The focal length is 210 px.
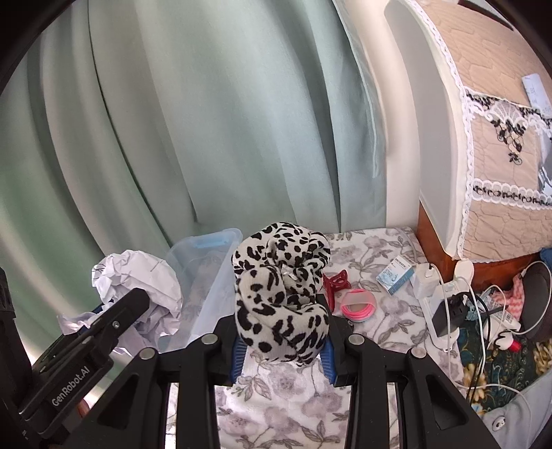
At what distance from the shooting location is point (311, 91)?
1.069 ft

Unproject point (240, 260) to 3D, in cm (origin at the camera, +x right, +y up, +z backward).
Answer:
(-2.1, -0.9, -11.0)

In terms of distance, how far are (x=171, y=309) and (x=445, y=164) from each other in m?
0.413

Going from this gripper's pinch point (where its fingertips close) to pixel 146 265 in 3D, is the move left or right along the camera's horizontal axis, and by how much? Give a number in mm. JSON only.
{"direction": "left", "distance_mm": 119}

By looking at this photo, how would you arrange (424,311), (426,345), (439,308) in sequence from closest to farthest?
1. (439,308)
2. (426,345)
3. (424,311)

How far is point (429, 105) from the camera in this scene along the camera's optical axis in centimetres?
23.3

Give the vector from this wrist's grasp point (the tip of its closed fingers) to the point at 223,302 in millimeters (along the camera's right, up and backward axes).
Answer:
(-100, -67, -222)

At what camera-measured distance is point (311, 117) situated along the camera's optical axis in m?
0.345

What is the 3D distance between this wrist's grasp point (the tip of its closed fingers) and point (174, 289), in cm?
9.5

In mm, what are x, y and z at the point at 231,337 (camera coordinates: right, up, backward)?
(-20, -38, -78)

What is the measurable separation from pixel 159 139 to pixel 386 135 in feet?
1.779

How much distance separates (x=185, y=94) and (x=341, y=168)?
1.200 ft

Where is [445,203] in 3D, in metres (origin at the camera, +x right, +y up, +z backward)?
(0.286, 0.067, -0.278)

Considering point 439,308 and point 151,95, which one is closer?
point 439,308

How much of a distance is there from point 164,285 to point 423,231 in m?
0.515

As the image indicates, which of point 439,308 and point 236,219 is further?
point 236,219

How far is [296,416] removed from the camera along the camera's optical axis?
256 mm

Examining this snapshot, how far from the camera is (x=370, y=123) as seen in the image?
0.337 meters

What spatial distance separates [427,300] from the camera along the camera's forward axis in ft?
1.026

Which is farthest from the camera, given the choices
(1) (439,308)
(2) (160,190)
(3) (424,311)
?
(2) (160,190)

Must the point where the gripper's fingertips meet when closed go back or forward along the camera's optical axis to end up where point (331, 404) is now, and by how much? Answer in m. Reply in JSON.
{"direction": "forward", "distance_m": 0.130}

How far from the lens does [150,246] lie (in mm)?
488

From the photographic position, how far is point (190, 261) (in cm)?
51.8

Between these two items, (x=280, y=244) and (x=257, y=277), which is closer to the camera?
(x=257, y=277)

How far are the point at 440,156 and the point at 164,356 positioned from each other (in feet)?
1.365

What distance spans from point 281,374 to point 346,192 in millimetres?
404

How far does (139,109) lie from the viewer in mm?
346
